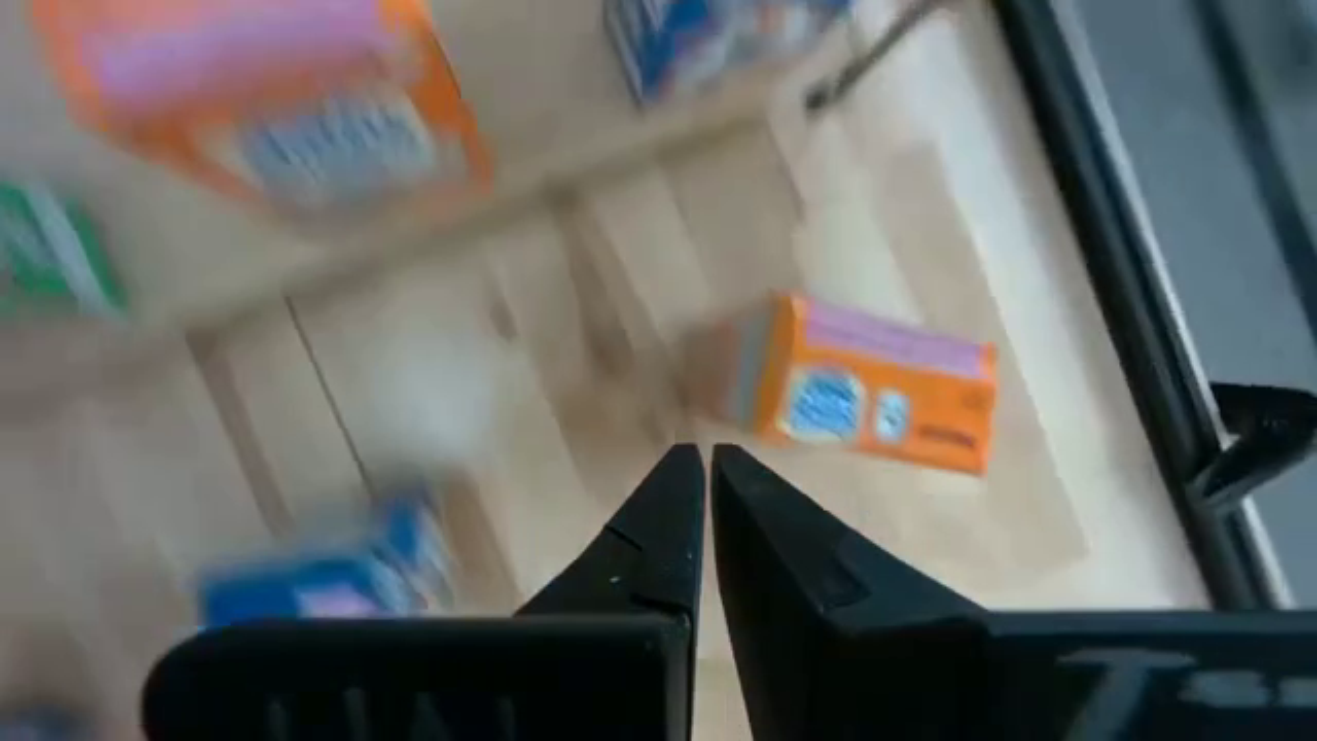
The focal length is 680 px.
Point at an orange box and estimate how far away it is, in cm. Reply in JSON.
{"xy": [848, 379], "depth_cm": 19.3}
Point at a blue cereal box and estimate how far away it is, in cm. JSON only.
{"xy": [684, 40], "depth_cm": 20.3}
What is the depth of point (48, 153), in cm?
24.2
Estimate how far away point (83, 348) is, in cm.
24.2
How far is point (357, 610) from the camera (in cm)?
18.0
